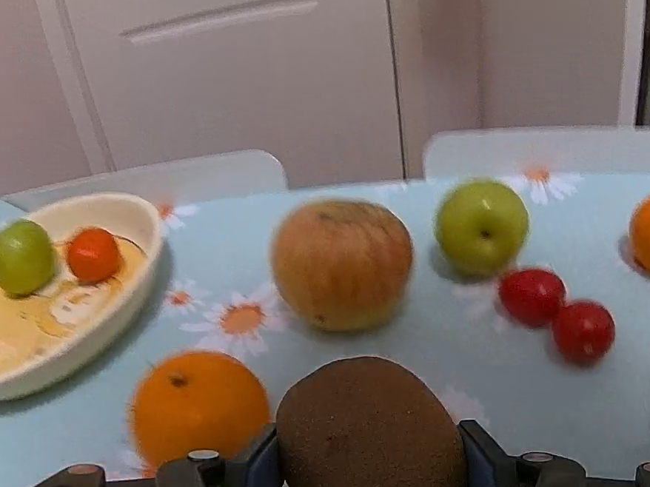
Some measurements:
Sliding the large reddish apple at (341, 263) over to the brown kiwi at (371, 454) would move it in the image in this vertical direction: down.
The depth of the large reddish apple at (341, 263) relative to the brown kiwi at (371, 454), from the camera's perspective: farther.
The translation of the small green fruit at (22, 256) that puts it where the green apple at (482, 224) is, in camera coordinates, is 30.1 centimeters right, 0.9 centimeters up and 3.6 centimeters back.
For the green apple at (482, 224) to get to the large reddish apple at (341, 263), it must be dragged across the image to the left.
The brown kiwi at (371, 454), as compared with the small green fruit at (22, 256), is found further to the right in the image.
